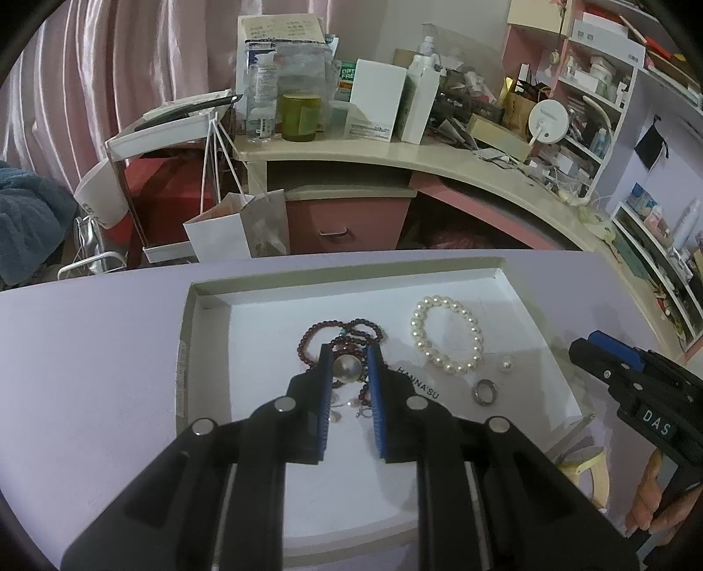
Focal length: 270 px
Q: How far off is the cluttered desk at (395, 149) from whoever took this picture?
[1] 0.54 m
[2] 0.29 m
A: [1]
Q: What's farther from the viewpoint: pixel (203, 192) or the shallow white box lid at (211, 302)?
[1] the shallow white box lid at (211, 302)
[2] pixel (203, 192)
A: [2]
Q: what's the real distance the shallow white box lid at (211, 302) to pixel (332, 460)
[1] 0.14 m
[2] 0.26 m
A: [1]
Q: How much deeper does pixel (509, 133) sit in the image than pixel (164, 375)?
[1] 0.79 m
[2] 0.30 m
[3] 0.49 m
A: [3]
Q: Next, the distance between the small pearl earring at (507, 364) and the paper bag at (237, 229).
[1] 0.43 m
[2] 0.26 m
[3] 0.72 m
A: [1]
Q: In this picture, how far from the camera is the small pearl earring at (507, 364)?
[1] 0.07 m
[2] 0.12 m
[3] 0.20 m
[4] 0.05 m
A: [3]
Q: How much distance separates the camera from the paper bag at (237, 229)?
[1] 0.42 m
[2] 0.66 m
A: [1]
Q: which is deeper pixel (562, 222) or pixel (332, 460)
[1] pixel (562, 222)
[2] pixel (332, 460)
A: [1]
